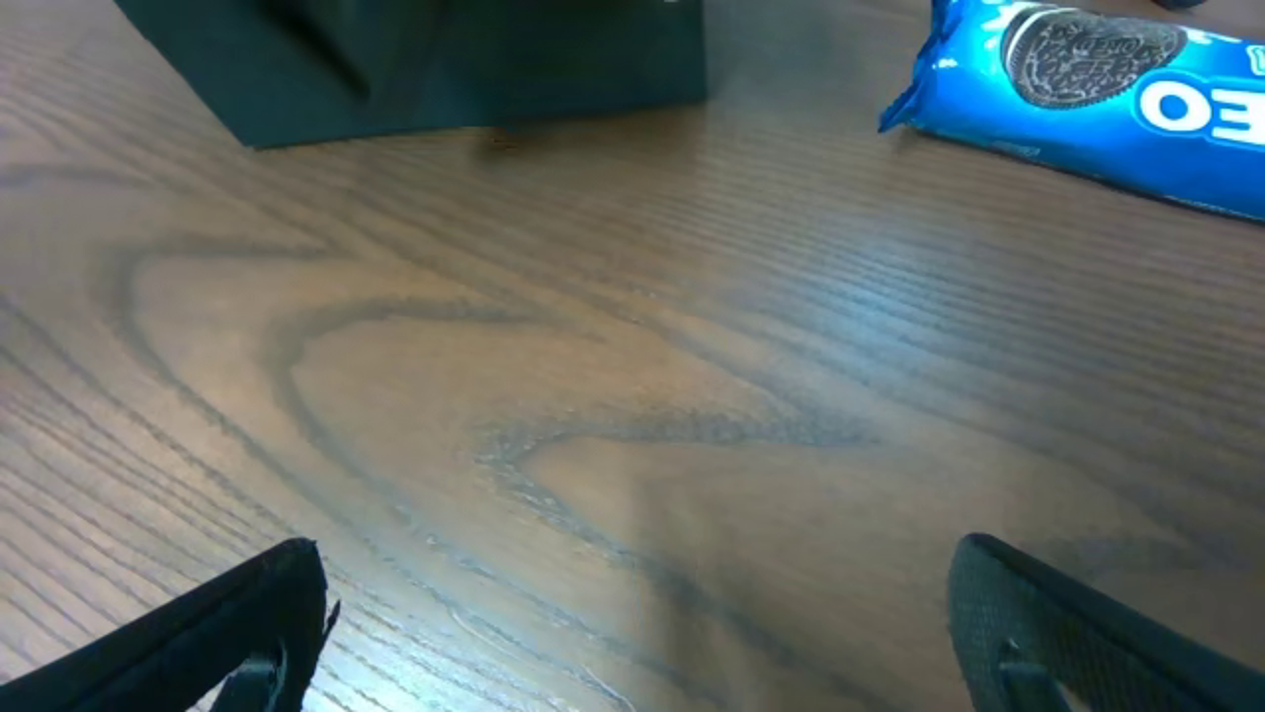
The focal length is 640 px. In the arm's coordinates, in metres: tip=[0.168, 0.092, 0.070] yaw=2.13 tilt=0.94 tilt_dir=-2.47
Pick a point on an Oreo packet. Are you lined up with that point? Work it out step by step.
Oreo packet: pixel (1117, 97)
Going straight down, the gripper lands at: (674, 640)
Error right in the picture ≈ 0.136 m
Error up in the picture ≈ 0.140 m
Picture right, in the arm's axes = (cos(yaw), sin(yaw)) = (cos(2.13), sin(2.13)) = (-0.531, 0.848)
Picture up, in the arm's axes = (-sin(yaw), cos(yaw)) = (-0.848, -0.531)
Move = error right × picture right + error up × picture up = 0.136 × (-0.531, 0.848) + 0.140 × (-0.848, -0.531) = (-0.191, 0.041) m
New position = tip + move = (0.168, 0.092) + (-0.191, 0.041) = (-0.023, 0.133) m
Distance to move = √((-0.191)² + 0.041²) = 0.195 m
Lined up (within 0.02 m)? 0.195 ≥ 0.02, so no
